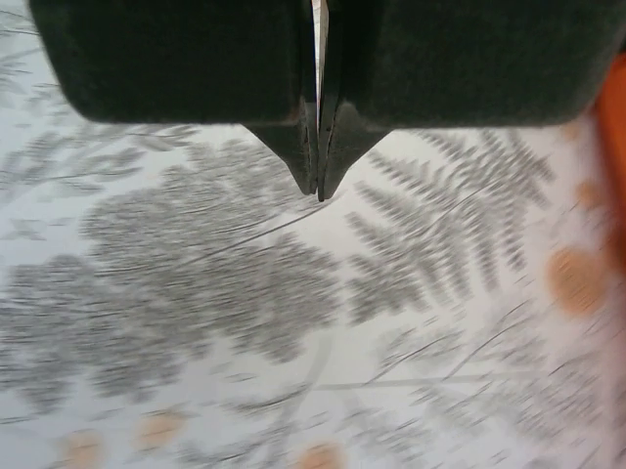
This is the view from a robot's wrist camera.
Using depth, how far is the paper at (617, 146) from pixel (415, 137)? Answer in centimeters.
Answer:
About 13.7 centimetres.
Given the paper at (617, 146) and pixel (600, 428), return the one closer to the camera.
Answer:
pixel (600, 428)
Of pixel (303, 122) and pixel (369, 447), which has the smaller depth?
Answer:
Pretty sure it's pixel (303, 122).
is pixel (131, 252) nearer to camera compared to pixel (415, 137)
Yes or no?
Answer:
yes
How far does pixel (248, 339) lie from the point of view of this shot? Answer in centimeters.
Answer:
16.8 centimetres, roughly.
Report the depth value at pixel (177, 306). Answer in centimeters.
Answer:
About 16.4 centimetres.
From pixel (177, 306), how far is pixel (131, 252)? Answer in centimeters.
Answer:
My estimate is 3.0 centimetres.
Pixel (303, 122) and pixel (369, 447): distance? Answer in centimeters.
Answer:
Roughly 15.1 centimetres in a straight line.
